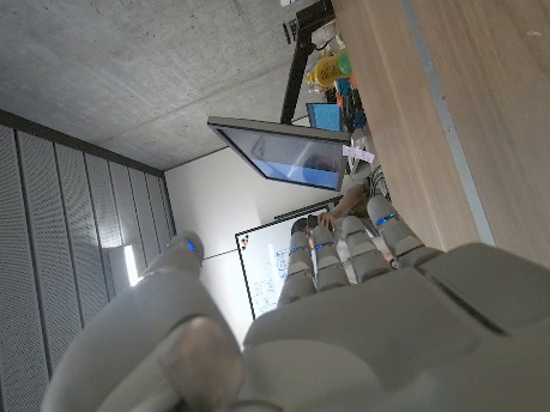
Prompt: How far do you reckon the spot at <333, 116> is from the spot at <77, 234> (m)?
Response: 1.67 m

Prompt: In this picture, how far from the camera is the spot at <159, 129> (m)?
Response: 1.93 m

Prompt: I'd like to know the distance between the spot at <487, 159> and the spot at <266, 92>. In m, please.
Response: 1.83 m

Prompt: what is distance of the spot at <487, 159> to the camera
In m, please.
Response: 0.20 m

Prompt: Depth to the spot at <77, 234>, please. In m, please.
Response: 1.54 m

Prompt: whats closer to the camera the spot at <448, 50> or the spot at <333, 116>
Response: the spot at <448, 50>

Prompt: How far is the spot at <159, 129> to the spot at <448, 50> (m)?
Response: 2.01 m

